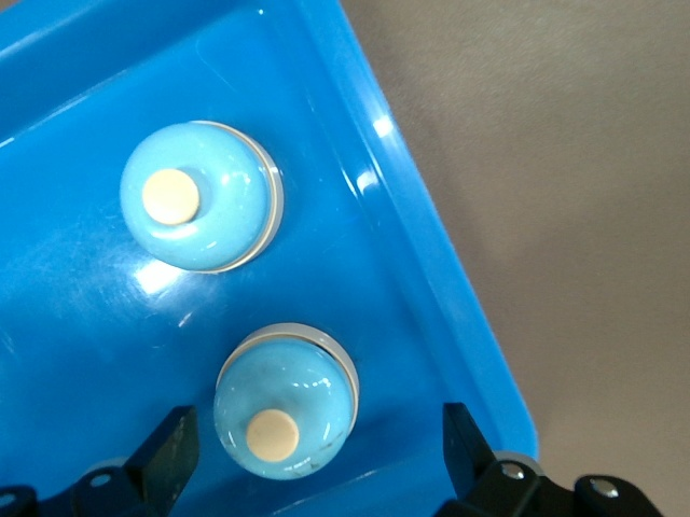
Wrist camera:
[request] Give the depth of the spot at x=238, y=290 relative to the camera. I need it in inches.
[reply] 7.5 in
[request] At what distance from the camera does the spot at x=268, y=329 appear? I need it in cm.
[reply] 18.3 cm
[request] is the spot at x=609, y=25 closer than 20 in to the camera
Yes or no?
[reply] yes
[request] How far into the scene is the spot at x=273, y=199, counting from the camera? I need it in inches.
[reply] 6.6 in
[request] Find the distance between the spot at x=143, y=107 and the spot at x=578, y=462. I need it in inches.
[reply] 10.1 in
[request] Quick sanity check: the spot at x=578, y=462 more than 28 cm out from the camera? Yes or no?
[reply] no
